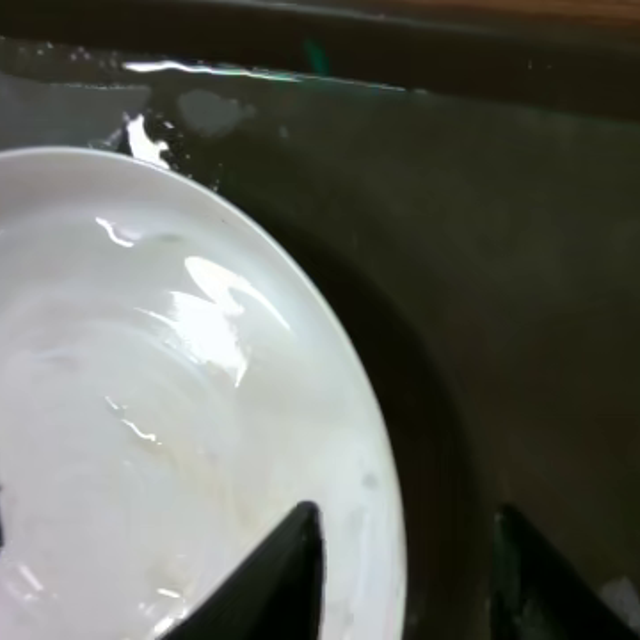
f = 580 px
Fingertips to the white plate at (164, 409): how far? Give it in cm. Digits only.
8.6
